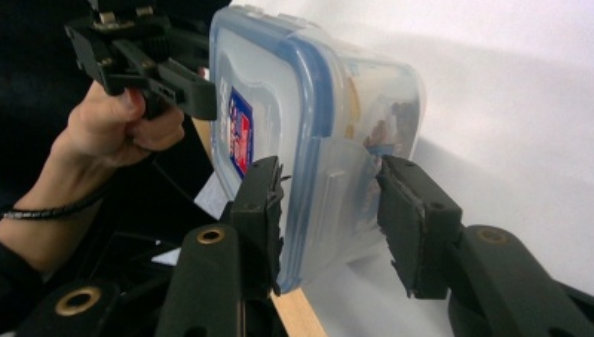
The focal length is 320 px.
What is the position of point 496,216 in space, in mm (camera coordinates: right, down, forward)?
(72, 17, 115)

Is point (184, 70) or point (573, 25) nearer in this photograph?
point (573, 25)

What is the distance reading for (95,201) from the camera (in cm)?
32.4

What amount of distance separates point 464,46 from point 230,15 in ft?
0.379

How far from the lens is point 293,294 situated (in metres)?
0.171

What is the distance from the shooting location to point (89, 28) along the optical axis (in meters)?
0.205

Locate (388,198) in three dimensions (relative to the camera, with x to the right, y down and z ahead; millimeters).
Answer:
(26, 8, 90)

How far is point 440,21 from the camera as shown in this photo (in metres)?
0.166

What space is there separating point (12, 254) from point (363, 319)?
340 mm

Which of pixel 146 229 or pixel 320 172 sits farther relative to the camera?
pixel 146 229

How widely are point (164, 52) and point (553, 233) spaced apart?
0.242m

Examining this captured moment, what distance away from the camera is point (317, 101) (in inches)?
3.24

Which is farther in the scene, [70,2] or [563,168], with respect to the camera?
[70,2]

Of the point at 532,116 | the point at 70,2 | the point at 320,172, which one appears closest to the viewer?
the point at 320,172

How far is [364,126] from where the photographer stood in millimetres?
92

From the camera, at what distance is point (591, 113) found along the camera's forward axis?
0.106m

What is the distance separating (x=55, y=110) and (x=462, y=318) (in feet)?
4.114

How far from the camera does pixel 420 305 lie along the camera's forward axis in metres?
0.123

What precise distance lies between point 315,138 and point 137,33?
0.191 metres

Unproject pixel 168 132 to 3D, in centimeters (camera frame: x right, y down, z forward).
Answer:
(-10.9, -3.0, 27.5)

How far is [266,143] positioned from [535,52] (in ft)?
0.371

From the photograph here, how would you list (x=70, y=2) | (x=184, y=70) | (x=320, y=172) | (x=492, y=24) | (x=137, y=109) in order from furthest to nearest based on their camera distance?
(x=70, y=2) → (x=137, y=109) → (x=184, y=70) → (x=492, y=24) → (x=320, y=172)

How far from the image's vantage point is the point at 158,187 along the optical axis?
0.463m
